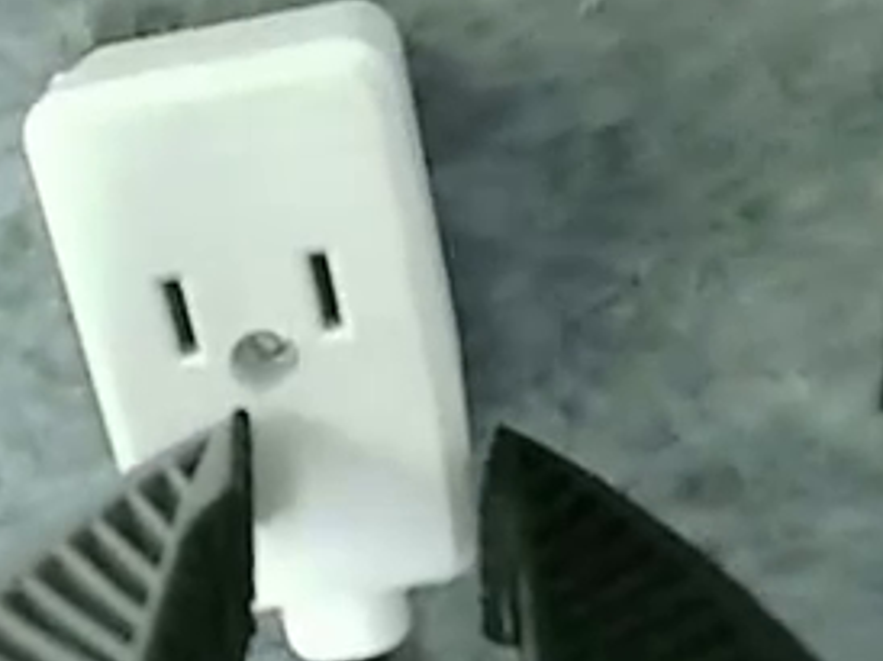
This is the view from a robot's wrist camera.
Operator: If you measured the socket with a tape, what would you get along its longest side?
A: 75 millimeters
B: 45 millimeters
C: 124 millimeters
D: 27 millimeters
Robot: B
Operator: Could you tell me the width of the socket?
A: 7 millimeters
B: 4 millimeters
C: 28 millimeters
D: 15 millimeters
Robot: C
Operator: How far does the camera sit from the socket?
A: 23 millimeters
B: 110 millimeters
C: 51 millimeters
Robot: B
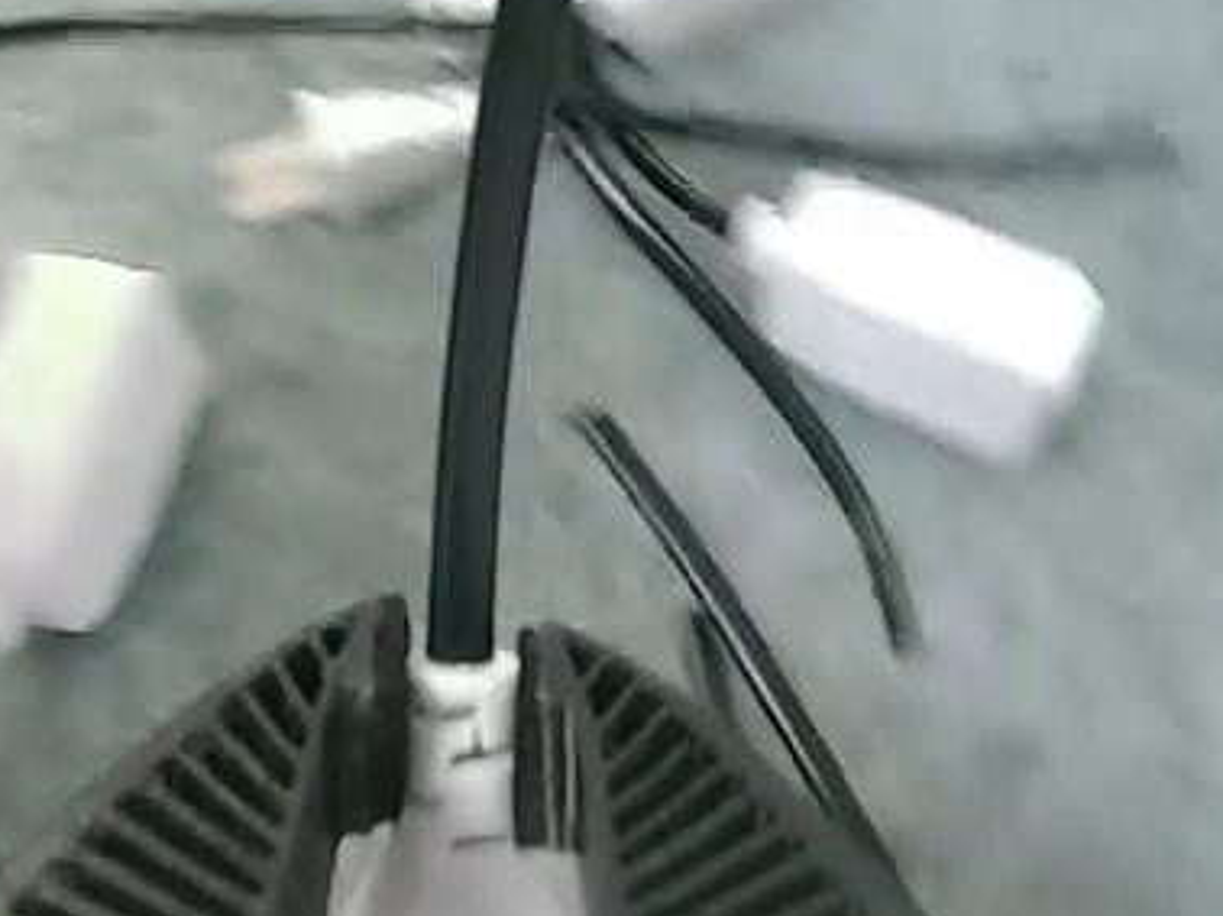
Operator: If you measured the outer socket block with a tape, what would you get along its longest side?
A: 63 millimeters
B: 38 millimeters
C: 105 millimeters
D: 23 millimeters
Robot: A
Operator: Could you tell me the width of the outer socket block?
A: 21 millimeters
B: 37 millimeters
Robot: B
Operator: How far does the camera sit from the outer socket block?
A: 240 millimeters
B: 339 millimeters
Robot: A
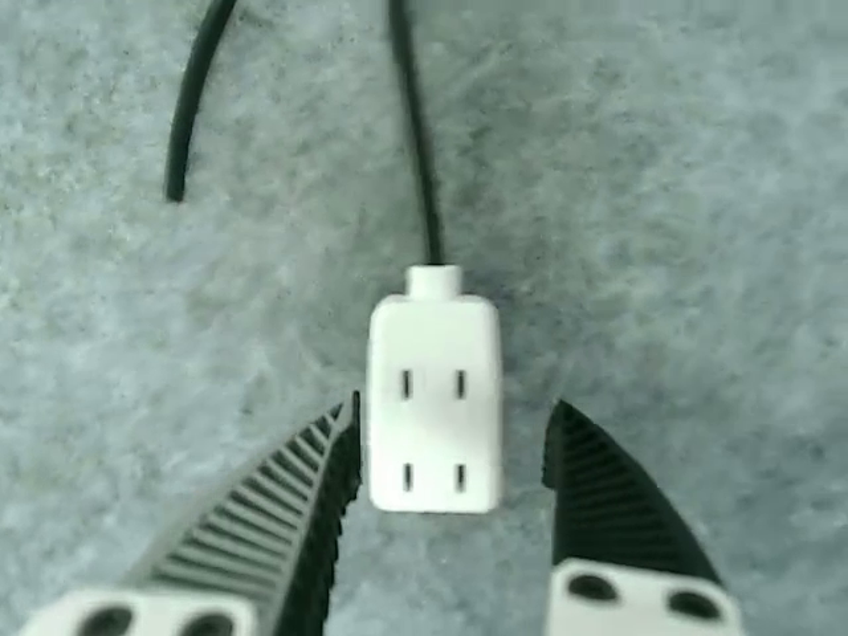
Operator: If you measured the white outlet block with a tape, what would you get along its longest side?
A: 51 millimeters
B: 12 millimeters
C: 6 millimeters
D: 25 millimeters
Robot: A
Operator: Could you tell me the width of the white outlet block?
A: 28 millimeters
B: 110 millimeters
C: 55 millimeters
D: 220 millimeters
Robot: A
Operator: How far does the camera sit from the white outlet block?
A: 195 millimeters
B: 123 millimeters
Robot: B
